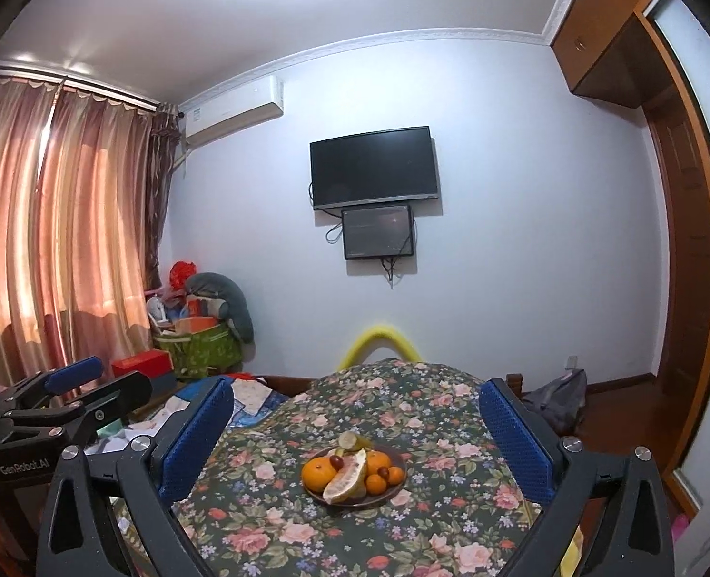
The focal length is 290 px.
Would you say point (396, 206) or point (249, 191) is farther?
point (249, 191)

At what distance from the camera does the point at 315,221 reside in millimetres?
1786

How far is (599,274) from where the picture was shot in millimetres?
1378

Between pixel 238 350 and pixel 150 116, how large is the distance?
211.2 centimetres

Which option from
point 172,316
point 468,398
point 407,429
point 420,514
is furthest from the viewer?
point 172,316

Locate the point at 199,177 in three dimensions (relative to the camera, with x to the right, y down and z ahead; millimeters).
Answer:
(-1220, -887, 1977)

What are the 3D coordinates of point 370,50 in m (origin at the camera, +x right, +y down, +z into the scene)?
(0.107, -1.653, 1.549)

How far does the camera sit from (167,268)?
207.3 cm

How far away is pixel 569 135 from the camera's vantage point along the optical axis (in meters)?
1.311

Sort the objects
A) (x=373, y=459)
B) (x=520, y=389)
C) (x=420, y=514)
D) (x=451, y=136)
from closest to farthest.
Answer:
(x=420, y=514) < (x=373, y=459) < (x=520, y=389) < (x=451, y=136)

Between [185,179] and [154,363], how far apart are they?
1.627 m

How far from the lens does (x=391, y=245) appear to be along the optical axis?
1.607m

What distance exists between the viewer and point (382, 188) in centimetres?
158.8

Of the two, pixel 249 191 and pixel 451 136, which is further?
pixel 249 191

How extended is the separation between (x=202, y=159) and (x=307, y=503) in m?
2.374

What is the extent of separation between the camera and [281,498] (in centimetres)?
40.7

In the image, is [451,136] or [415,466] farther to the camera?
[451,136]

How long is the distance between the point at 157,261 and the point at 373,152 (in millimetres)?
1794

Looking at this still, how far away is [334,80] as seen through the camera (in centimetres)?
164.0

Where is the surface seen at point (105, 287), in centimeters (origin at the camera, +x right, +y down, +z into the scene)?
(-162.7, -2.8, 141.0)

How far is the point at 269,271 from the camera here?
189.8 cm

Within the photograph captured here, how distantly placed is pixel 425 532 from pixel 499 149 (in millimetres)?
1813

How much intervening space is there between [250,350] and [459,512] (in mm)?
1901
